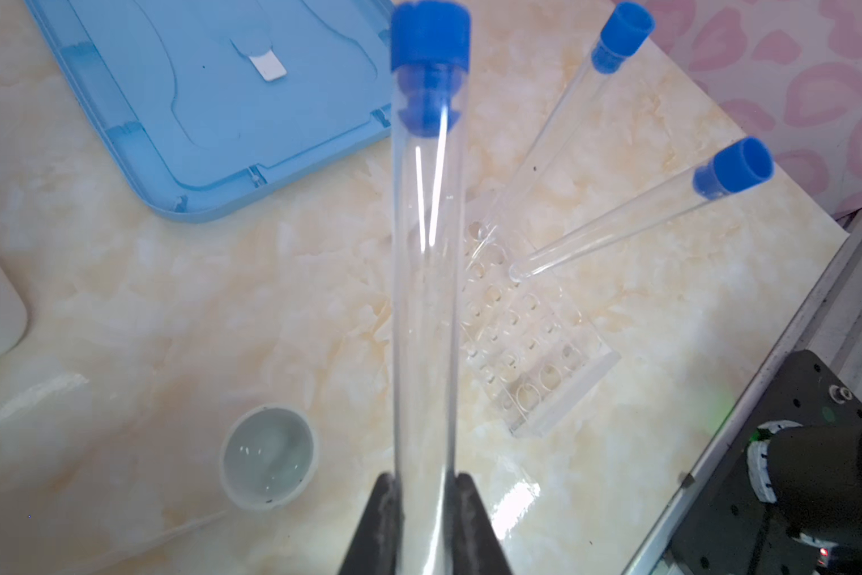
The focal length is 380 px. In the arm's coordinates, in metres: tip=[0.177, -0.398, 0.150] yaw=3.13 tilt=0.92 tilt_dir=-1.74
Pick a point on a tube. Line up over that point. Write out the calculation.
Tube: pixel (739, 166)
Going straight down, the gripper lands at: (419, 497)
Error right in the image ≈ 0.105 m
Error up in the image ≈ 0.091 m
Image right, in the arm's axes = (cos(yaw), sin(yaw)) = (cos(3.13), sin(3.13)) = (-1.000, 0.012)
Image up, in the arm's axes = (-sin(yaw), cos(yaw)) = (-0.012, -1.000)
Move = error right × image right + error up × image up = 0.105 × (-1.000, 0.012) + 0.091 × (-0.012, -1.000) = (-0.106, -0.090) m
Goal = tip + move = (0.177, -0.398) + (-0.106, -0.090) = (0.071, -0.488) m
Distance to move = √((-0.106)² + (-0.090)²) = 0.139 m
Lined up to begin with (within 0.02 m)? 0.139 ≥ 0.02, so no
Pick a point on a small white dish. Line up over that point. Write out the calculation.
Small white dish: pixel (268, 459)
Going straight down, the gripper lands at: (419, 497)
Error right in the image ≈ -0.055 m
Error up in the image ≈ 0.010 m
Image right, in the arm's axes = (cos(yaw), sin(yaw)) = (cos(3.13), sin(3.13)) = (-1.000, 0.012)
Image up, in the arm's axes = (-sin(yaw), cos(yaw)) = (-0.012, -1.000)
Move = error right × image right + error up × image up = -0.055 × (-1.000, 0.012) + 0.010 × (-0.012, -1.000) = (0.055, -0.011) m
Goal = tip + move = (0.177, -0.398) + (0.055, -0.011) = (0.232, -0.409) m
Distance to move = √(0.055² + (-0.011)²) = 0.056 m
Lined up to begin with (within 0.02 m)? 0.056 ≥ 0.02, so no
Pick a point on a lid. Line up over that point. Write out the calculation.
Lid: pixel (218, 45)
Going straight down, the gripper lands at: (419, 497)
Error right in the image ≈ -0.134 m
Error up in the image ≈ 0.285 m
Image right, in the arm's axes = (cos(yaw), sin(yaw)) = (cos(3.13), sin(3.13)) = (-1.000, 0.012)
Image up, in the arm's axes = (-sin(yaw), cos(yaw)) = (-0.012, -1.000)
Move = error right × image right + error up × image up = -0.134 × (-1.000, 0.012) + 0.285 × (-0.012, -1.000) = (0.131, -0.287) m
Goal = tip + move = (0.177, -0.398) + (0.131, -0.287) = (0.308, -0.685) m
Distance to move = √(0.131² + (-0.287)²) = 0.315 m
Lined up to begin with (within 0.02 m)? 0.315 ≥ 0.02, so no
